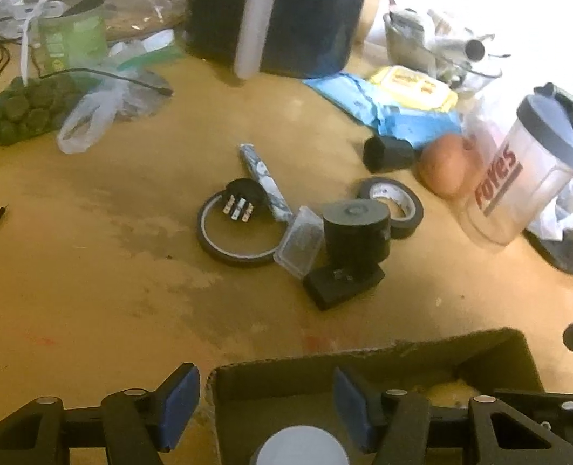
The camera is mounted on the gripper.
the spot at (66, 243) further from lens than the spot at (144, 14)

no

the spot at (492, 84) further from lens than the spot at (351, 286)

yes

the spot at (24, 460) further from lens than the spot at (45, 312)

no

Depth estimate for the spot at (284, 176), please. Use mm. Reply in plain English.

Close to 422 millimetres.

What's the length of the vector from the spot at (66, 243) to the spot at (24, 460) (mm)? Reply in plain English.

Around 300 millimetres.

